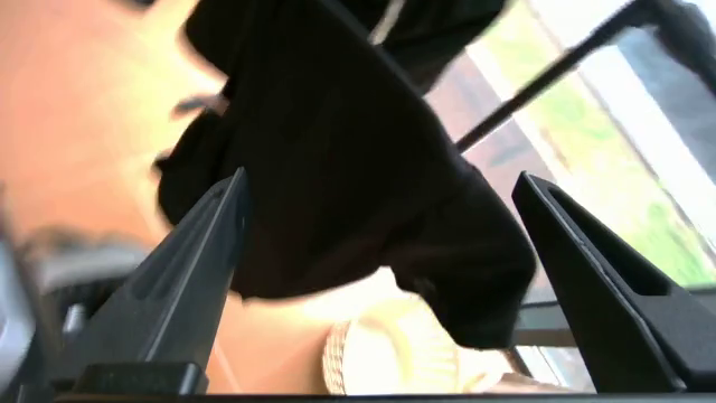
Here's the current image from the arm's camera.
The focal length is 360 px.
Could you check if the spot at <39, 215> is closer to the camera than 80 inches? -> Yep
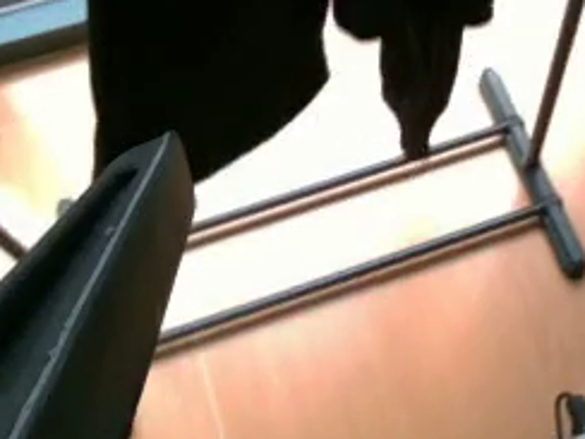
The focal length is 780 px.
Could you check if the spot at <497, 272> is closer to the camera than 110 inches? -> Yep
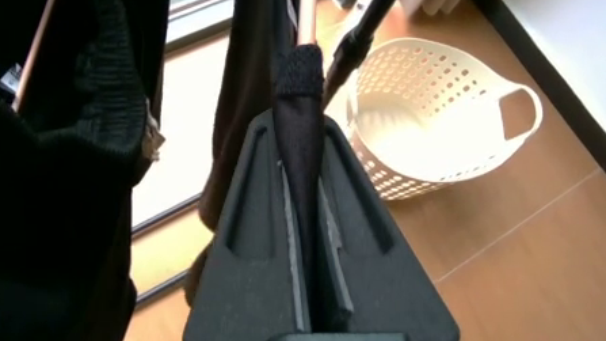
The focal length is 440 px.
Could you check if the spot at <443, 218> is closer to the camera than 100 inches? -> Yep
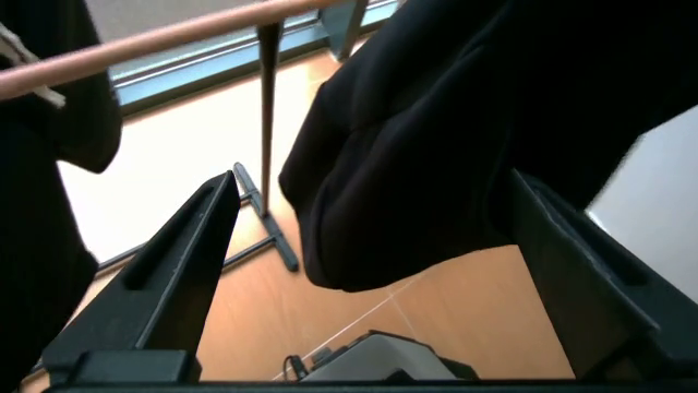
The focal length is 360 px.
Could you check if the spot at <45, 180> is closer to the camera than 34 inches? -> Yep
